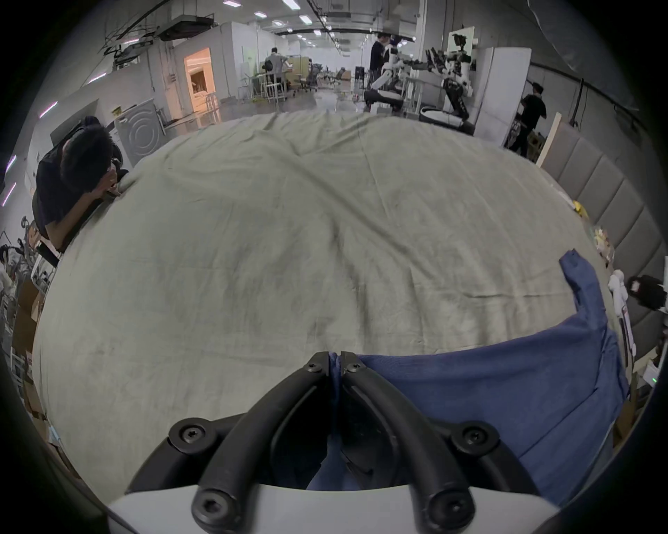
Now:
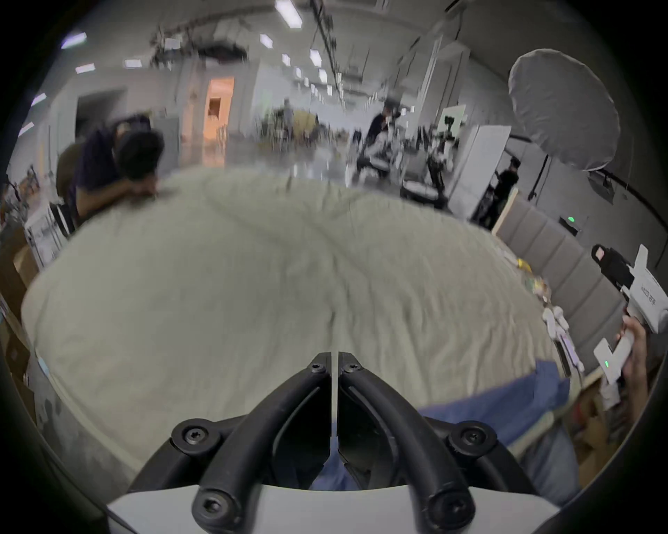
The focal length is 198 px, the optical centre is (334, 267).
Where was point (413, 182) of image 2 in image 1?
[431, 111]
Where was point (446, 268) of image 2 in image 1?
[508, 212]
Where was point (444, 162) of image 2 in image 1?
[463, 85]
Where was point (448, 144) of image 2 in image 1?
[464, 65]
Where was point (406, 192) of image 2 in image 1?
[427, 120]
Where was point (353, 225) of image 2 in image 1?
[359, 155]
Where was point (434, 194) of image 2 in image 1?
[458, 121]
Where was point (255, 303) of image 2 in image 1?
[182, 336]
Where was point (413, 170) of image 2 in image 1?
[429, 100]
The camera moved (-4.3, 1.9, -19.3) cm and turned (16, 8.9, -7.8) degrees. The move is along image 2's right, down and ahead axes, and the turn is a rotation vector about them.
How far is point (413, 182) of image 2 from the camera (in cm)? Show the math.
Match in image 1: (431, 111)
Lens distortion: too large to triangulate
Depth by eye ≈ 260.8 cm
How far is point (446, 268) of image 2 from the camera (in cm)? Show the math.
Match in image 1: (508, 212)
Lens distortion: too large to triangulate
Depth by eye ≈ 52.1 cm
